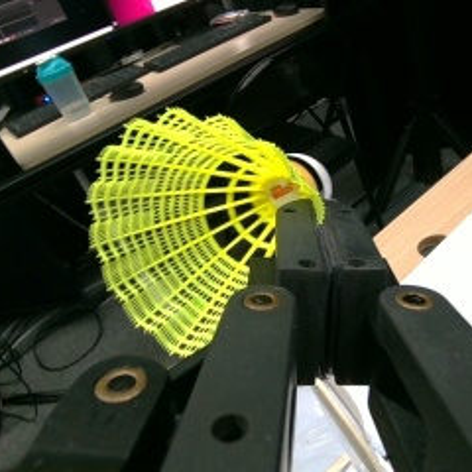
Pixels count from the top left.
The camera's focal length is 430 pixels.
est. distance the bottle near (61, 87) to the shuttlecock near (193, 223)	45.3 inches
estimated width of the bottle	3.4 inches
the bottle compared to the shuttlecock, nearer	the shuttlecock
